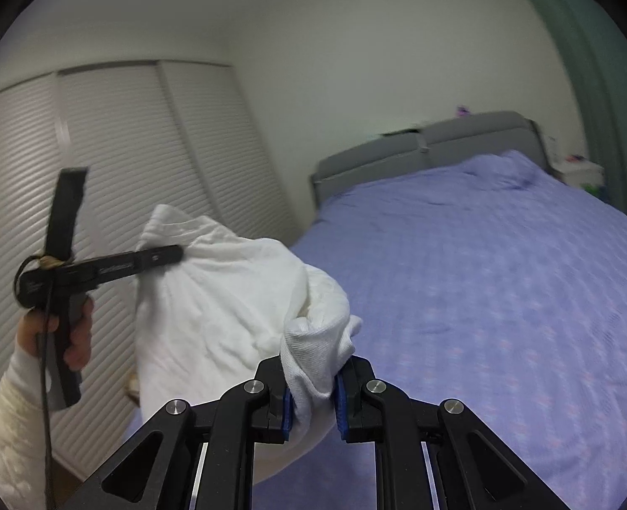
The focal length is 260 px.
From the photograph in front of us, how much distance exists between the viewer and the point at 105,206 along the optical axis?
1.011 meters

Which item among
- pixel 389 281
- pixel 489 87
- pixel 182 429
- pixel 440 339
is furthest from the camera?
pixel 489 87

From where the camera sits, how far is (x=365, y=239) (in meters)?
1.088

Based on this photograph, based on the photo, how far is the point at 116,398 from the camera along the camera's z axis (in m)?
0.828

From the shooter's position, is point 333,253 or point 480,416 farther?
point 333,253

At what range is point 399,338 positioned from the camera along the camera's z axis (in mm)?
496

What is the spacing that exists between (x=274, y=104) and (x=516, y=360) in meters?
2.544

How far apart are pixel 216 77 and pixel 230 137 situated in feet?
2.269

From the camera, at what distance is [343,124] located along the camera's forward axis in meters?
2.011

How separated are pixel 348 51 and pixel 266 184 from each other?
4.720 feet

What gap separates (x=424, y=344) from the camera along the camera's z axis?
1.475ft

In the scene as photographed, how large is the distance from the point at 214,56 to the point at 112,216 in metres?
1.942

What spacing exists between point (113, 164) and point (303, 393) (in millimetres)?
1590

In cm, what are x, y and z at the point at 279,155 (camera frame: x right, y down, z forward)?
(-32.7, -96.4, 236.6)

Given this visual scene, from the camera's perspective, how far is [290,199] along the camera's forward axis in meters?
2.527

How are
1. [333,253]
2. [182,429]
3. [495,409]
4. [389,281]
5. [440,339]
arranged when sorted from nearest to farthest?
1. [182,429]
2. [495,409]
3. [440,339]
4. [389,281]
5. [333,253]

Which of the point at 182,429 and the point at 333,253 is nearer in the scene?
the point at 182,429

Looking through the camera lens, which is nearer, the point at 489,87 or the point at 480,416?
the point at 480,416

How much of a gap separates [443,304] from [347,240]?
2.203 ft

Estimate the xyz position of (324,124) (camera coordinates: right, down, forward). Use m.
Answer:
(0.099, -1.144, 2.072)

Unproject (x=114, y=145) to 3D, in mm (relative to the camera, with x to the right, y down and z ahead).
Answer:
(-1141, -651, 1060)

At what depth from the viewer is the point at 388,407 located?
6.2cm

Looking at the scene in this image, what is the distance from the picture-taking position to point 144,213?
1241 millimetres
